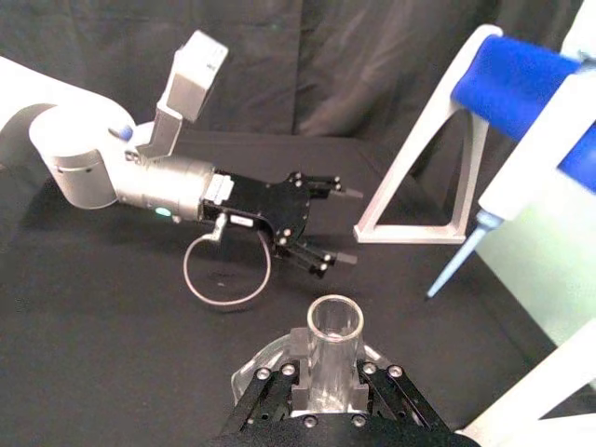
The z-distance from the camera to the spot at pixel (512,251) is 803 millimetres.
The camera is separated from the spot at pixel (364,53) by 682 millimetres.
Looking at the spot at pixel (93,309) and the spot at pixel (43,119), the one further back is the spot at pixel (93,309).
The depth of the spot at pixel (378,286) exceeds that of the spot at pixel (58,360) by 132 millimetres.
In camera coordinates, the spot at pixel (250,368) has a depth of 182 millimetres.
